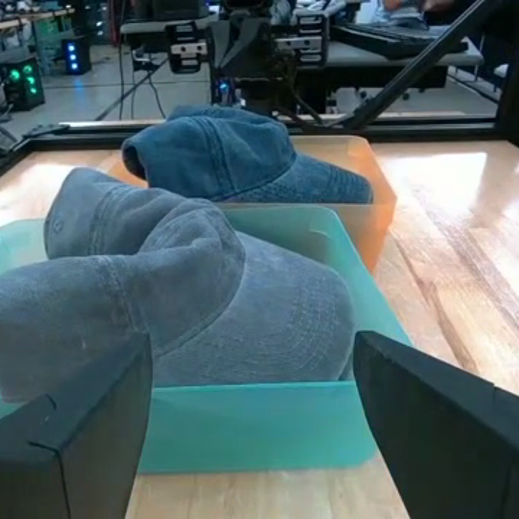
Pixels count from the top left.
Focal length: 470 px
(1) Euclidean distance, fingertips → the grey hat near (170, 302)? [cm] Reply in plain English.
Solution: Something like 10.1 centimeters.
